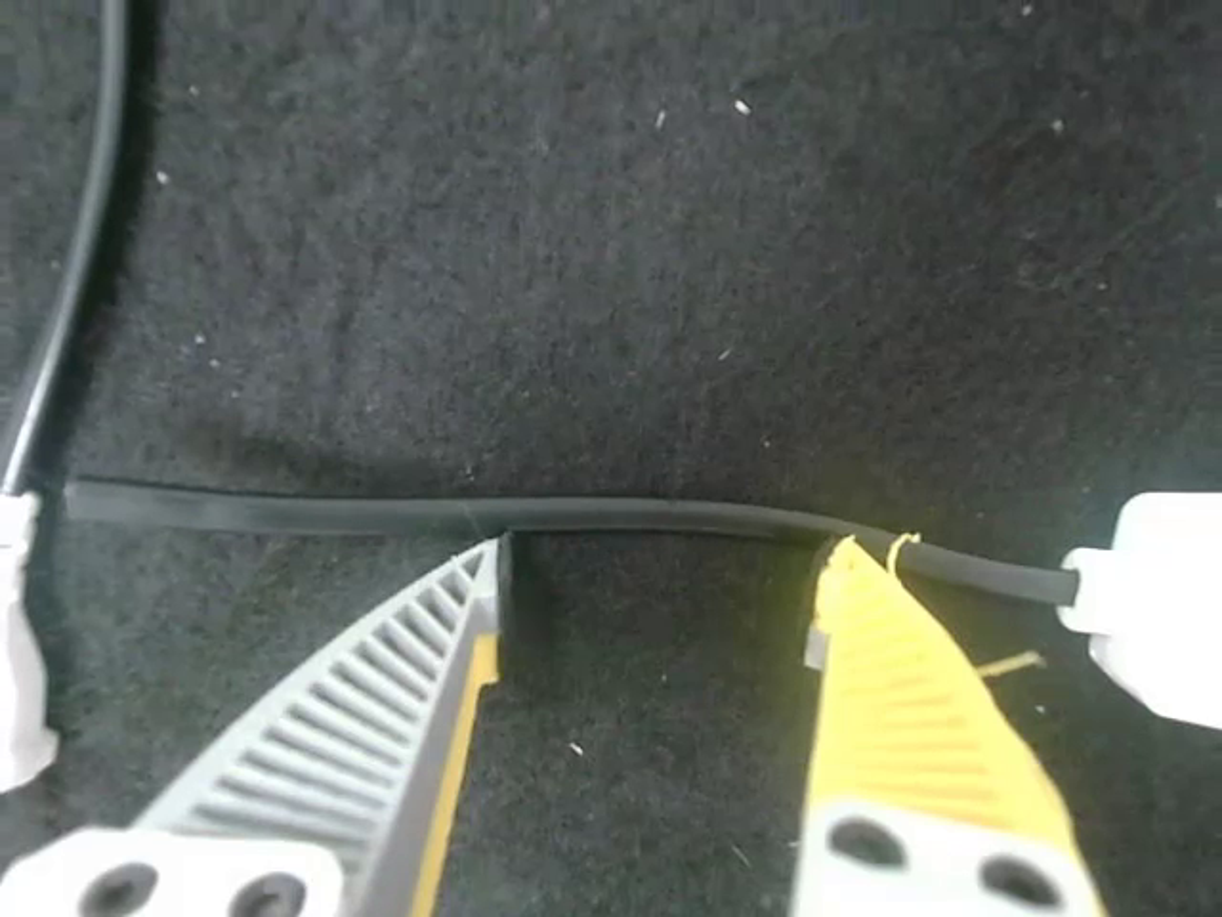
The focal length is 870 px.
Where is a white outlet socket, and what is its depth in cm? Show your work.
Position in the image: (1165, 602)
Endpoints: (1138, 495), (1138, 702)
Size in pixels = 702 − 495 = 207 px
True size ≈ 2.7 cm
Distance from the camera = focal length × true size ÷ size in pixels = 870 × 2.7 ÷ 207 = 11.3 cm
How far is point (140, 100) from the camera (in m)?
0.108
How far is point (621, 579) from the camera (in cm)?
12.4
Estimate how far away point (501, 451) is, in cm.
11.9
